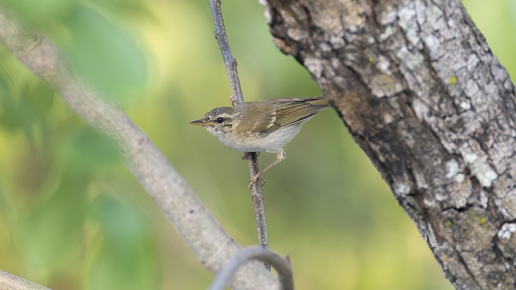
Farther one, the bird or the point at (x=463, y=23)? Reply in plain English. Between the bird and the point at (x=463, y=23), the more distant from the lens is the bird.
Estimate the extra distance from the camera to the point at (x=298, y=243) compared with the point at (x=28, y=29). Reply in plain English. Relative to the camera, the point at (x=298, y=243) is deeper than the point at (x=28, y=29) by 32.5cm.
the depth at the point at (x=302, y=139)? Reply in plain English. From the viewpoint of this photo, the point at (x=302, y=139) is 57.0cm away.
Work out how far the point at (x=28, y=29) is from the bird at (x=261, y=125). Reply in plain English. Taking depth into account, the point at (x=28, y=29) and the bird at (x=261, y=125) are 26.9cm apart.
